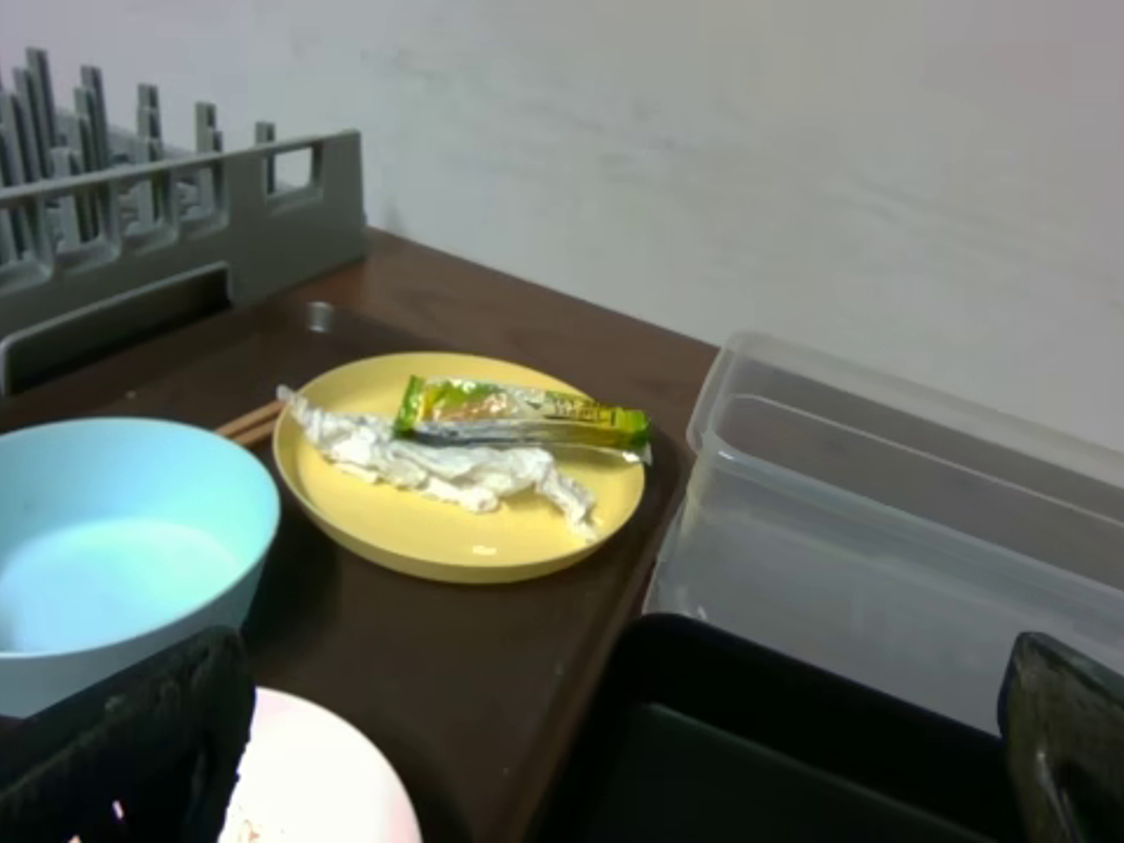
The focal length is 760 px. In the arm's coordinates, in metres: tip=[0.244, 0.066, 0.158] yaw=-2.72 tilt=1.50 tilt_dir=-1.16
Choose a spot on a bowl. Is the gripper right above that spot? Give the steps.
Bowl: at (73, 539)
Where the gripper would land: below the image
Gap right in the image ≈ -0.185 m
Gap up in the image ≈ 0.161 m
Image right, in the arm's axes = (cos(yaw), sin(yaw)) = (cos(-2.72), sin(-2.72)) = (-0.912, -0.409)
Image up, in the arm's axes = (-sin(yaw), cos(yaw)) = (0.409, -0.912)
Move = gap right × image right + gap up × image up = -0.185 × (-0.912, -0.409) + 0.161 × (0.409, -0.912) = (0.235, -0.071) m
Target = tip + move = (0.244, 0.066) + (0.235, -0.071) = (0.479, -0.005) m
Length of the move = √(0.235² + (-0.071)²) = 0.245 m
Lined up (within 0.02 m)? 0.245 ≥ 0.02, so no
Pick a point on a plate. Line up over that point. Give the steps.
Plate: at (443, 542)
Where the gripper would land: below the image
Gap right in the image ≈ -0.054 m
Gap up in the image ≈ 0.210 m
Image right, in the arm's axes = (cos(yaw), sin(yaw)) = (cos(-2.72), sin(-2.72)) = (-0.912, -0.409)
Image up, in the arm's axes = (-sin(yaw), cos(yaw)) = (0.409, -0.912)
Move = gap right × image right + gap up × image up = -0.054 × (-0.912, -0.409) + 0.210 × (0.409, -0.912) = (0.135, -0.169) m
Target = tip + move = (0.244, 0.066) + (0.135, -0.169) = (0.379, -0.103) m
Length of the move = √(0.135² + (-0.169)²) = 0.216 m
Lined up to begin with (within 0.02 m)? 0.216 ≥ 0.02, so no
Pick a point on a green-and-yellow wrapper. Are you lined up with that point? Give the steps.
Green-and-yellow wrapper: at (460, 410)
Where the gripper would land: below the image
Gap right in the image ≈ -0.061 m
Gap up in the image ≈ 0.277 m
Image right, in the arm's axes = (cos(yaw), sin(yaw)) = (cos(-2.72), sin(-2.72)) = (-0.912, -0.409)
Image up, in the arm's axes = (-sin(yaw), cos(yaw)) = (0.409, -0.912)
Move = gap right × image right + gap up × image up = -0.061 × (-0.912, -0.409) + 0.277 × (0.409, -0.912) = (0.169, -0.228) m
Target = tip + move = (0.244, 0.066) + (0.169, -0.228) = (0.413, -0.162) m
Length of the move = √(0.169² + (-0.228)²) = 0.284 m
Lined up (within 0.02 m)? 0.284 ≥ 0.02, so no
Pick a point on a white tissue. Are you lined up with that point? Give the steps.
White tissue: at (469, 476)
Where the gripper would land: below the image
Gap right in the image ≈ -0.051 m
Gap up in the image ≈ 0.260 m
Image right, in the arm's axes = (cos(yaw), sin(yaw)) = (cos(-2.72), sin(-2.72)) = (-0.912, -0.409)
Image up, in the arm's axes = (-sin(yaw), cos(yaw)) = (0.409, -0.912)
Move = gap right × image right + gap up × image up = -0.051 × (-0.912, -0.409) + 0.260 × (0.409, -0.912) = (0.153, -0.216) m
Target = tip + move = (0.244, 0.066) + (0.153, -0.216) = (0.397, -0.150) m
Length of the move = √(0.153² + (-0.216)²) = 0.265 m
Lined up (within 0.02 m)? 0.265 ≥ 0.02, so no
